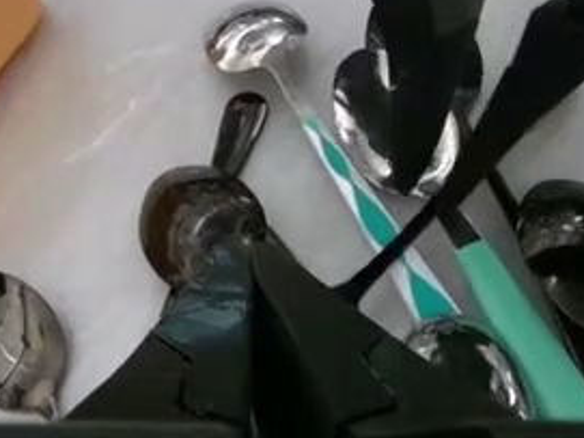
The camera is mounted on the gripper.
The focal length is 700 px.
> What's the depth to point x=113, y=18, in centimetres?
That's 32.8 cm.
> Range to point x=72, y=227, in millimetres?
I'd estimate 271 mm.
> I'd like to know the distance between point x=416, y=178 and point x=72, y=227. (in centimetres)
The distance is about 13.3 cm.
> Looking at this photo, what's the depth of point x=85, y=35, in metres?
About 0.326 m from the camera.
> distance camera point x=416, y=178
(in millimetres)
231 mm from the camera.
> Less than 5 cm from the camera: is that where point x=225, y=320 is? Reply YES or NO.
NO.
